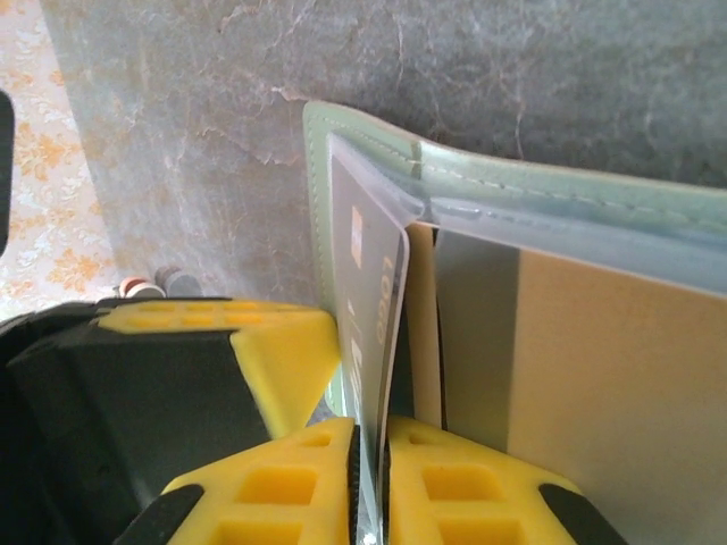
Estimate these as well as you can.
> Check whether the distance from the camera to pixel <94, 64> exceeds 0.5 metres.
No
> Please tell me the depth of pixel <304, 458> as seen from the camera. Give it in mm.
71 millimetres
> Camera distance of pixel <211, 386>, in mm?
103 millimetres
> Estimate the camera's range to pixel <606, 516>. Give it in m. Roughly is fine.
0.06 metres
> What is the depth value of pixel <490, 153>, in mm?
80 millimetres
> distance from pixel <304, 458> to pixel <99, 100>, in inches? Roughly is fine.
13 inches
